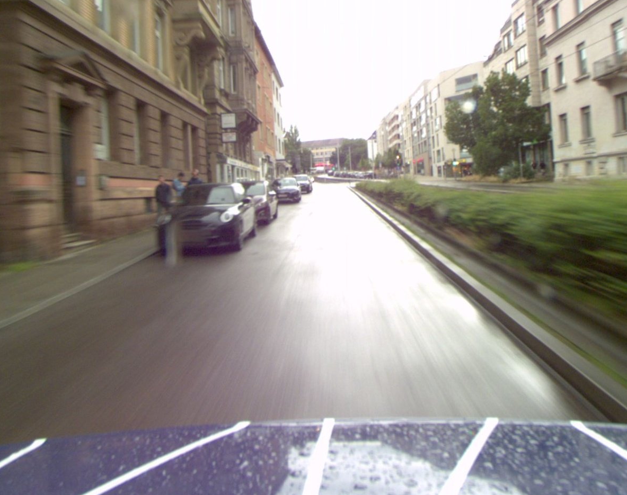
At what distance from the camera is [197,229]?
9566mm

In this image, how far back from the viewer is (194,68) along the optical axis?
20440mm

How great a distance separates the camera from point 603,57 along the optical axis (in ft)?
90.6

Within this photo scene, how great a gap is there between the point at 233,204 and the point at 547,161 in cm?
4096

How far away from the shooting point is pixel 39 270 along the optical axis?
927 centimetres

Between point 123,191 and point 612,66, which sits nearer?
point 123,191

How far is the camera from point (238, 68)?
27719 mm

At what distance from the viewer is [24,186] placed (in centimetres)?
899

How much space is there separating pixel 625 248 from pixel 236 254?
7613mm

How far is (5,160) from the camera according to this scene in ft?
28.7

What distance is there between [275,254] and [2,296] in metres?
4.83

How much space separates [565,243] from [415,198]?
28.5 ft

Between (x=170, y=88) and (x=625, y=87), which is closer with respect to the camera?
(x=170, y=88)

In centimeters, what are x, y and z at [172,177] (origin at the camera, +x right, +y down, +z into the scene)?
(-495, -256, 1712)

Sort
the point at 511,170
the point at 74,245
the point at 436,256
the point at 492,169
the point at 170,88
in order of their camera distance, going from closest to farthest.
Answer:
the point at 436,256 → the point at 74,245 → the point at 170,88 → the point at 511,170 → the point at 492,169

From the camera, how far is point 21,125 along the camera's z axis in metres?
8.82

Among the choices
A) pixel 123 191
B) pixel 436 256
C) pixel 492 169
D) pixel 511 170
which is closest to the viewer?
pixel 436 256

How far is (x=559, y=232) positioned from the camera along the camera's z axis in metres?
4.66

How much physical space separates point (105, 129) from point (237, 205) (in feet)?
16.1

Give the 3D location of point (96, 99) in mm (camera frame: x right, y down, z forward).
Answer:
(-5266, -3633, 11567)

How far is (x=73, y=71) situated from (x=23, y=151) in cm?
242

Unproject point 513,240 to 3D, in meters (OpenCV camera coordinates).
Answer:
(2.48, -0.12, 5.89)

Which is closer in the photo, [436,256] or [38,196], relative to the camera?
[436,256]
